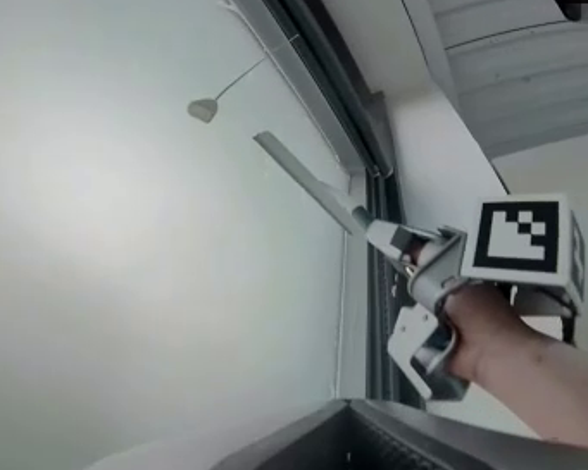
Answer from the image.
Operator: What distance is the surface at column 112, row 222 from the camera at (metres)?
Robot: 0.183 metres
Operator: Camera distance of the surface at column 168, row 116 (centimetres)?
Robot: 25.6 centimetres
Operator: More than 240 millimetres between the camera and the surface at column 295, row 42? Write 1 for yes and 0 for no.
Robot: 1
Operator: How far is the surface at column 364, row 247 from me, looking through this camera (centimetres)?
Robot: 48.6 centimetres
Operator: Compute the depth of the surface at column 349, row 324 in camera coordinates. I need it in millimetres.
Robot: 396 millimetres
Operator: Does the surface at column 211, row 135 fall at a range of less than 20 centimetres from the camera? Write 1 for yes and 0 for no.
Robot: 0
